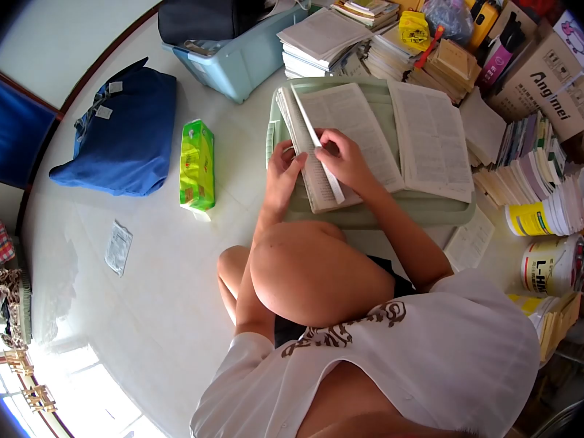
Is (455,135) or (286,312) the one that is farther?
(455,135)

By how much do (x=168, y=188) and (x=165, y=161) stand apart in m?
0.13

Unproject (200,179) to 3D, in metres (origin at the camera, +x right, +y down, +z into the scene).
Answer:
(-0.329, -0.140, 0.747)

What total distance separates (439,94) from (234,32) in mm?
688

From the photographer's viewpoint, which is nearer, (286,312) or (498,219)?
(286,312)

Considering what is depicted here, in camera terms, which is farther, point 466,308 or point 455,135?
point 455,135

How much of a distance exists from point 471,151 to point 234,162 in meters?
1.01

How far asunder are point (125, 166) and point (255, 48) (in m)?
0.67

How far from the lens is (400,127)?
469 mm

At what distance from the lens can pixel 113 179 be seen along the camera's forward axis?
653 mm

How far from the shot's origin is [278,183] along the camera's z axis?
416 millimetres

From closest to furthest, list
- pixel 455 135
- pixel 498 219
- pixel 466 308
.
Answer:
pixel 466 308
pixel 455 135
pixel 498 219

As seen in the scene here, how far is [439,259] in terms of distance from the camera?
13.71 inches

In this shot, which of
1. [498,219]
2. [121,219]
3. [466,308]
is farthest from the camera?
[121,219]

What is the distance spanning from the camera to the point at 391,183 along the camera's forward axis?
436 millimetres

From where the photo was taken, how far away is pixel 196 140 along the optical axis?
2.476ft

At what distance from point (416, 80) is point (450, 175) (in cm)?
55.7

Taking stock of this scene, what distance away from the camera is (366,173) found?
14.62 inches

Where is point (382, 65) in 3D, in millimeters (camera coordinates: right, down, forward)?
(421, -722, 807)

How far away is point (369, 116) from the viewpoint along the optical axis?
462 millimetres

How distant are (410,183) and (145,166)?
36.48 inches

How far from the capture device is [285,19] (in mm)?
630

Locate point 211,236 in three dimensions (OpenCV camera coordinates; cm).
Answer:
(-31.6, 6.8, 83.7)
